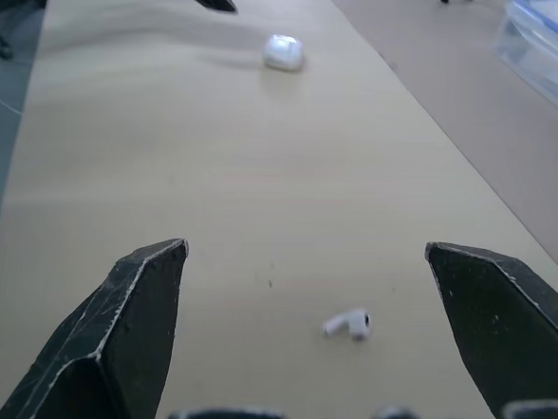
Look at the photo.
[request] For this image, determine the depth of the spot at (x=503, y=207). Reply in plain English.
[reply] In camera coordinates, the spot at (x=503, y=207) has a depth of 30.4 cm.
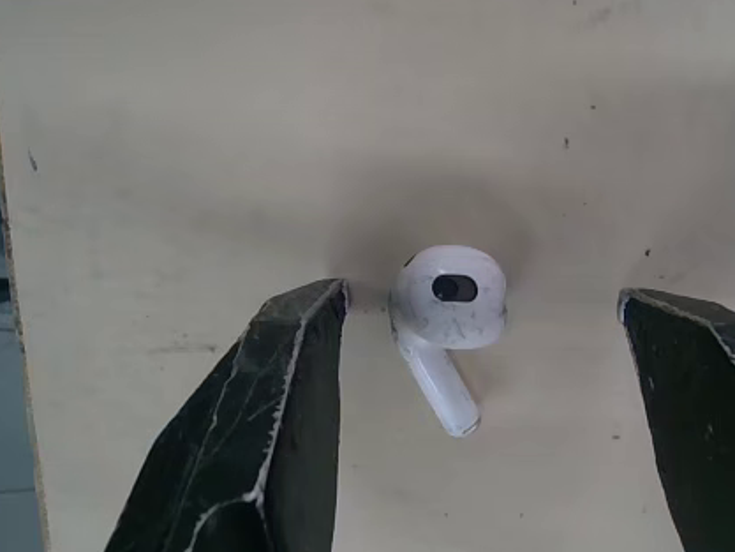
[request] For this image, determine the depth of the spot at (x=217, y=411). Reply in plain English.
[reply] In camera coordinates, the spot at (x=217, y=411) has a depth of 7.2 cm.
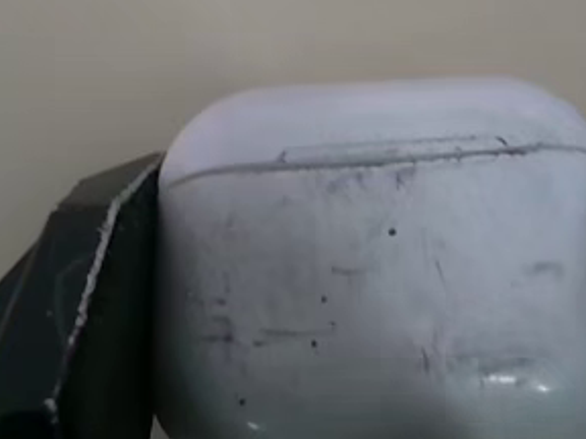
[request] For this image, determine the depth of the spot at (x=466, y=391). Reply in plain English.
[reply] In camera coordinates, the spot at (x=466, y=391) has a depth of 7.4 cm.
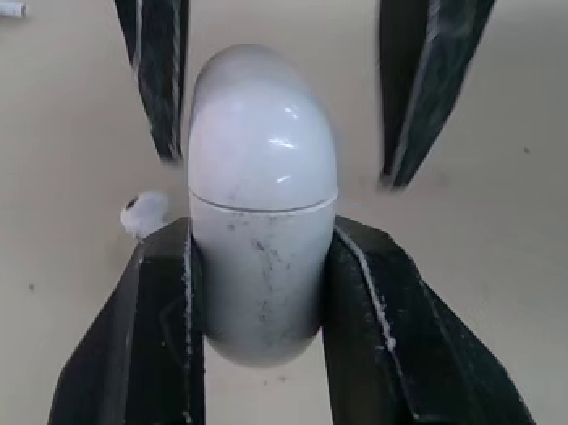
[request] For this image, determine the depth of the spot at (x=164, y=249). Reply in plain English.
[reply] In camera coordinates, the spot at (x=164, y=249) has a depth of 7.9 cm.
